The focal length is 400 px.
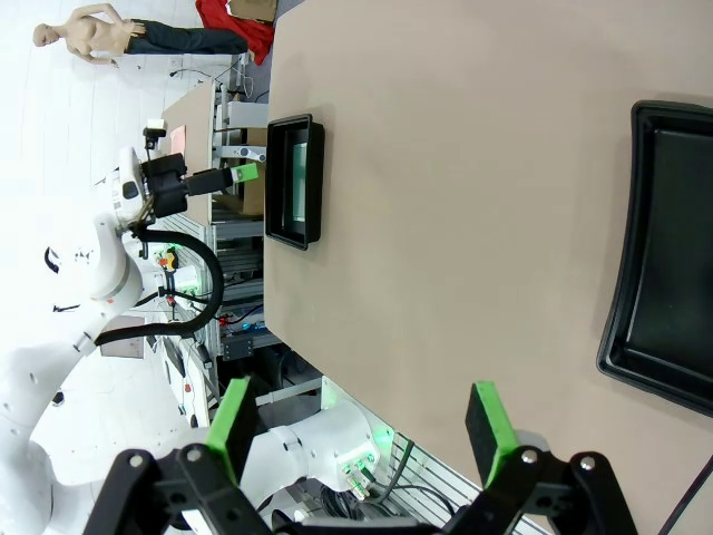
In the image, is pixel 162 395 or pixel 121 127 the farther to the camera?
pixel 162 395

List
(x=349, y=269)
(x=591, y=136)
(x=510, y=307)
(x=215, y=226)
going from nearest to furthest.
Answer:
(x=591, y=136)
(x=510, y=307)
(x=349, y=269)
(x=215, y=226)

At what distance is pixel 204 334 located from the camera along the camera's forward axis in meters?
1.702

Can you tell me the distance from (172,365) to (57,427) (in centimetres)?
128.4

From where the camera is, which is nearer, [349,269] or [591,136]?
[591,136]

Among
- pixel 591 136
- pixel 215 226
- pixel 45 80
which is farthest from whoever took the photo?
pixel 45 80

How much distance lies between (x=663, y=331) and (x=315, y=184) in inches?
17.59

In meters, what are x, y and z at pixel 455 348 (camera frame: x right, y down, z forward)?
(0.100, 0.071, 0.394)

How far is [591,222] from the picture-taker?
0.268 m

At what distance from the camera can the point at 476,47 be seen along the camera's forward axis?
32.2cm

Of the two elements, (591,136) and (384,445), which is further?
(384,445)

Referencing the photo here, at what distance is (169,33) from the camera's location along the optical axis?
2148mm

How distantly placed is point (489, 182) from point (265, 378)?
91.19 inches

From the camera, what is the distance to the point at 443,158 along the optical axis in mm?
377

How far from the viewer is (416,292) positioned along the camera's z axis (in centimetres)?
43.1

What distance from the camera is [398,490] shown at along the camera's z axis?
70.6 centimetres

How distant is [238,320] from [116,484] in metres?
2.024

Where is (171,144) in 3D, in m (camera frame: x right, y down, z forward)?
(-1.039, -0.747, 1.981)

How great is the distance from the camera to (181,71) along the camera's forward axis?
8.794 feet

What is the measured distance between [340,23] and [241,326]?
5.675 ft

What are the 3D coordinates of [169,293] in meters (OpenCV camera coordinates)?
(-0.787, 0.066, 1.555)

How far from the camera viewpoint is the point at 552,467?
89mm

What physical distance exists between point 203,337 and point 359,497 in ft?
4.030
